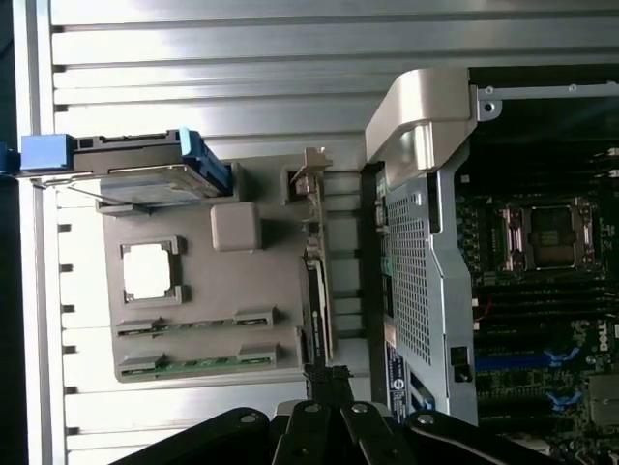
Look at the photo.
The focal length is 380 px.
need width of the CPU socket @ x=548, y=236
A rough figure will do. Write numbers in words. nine centimetres
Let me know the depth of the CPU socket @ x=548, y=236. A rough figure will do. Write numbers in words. thirty-six centimetres
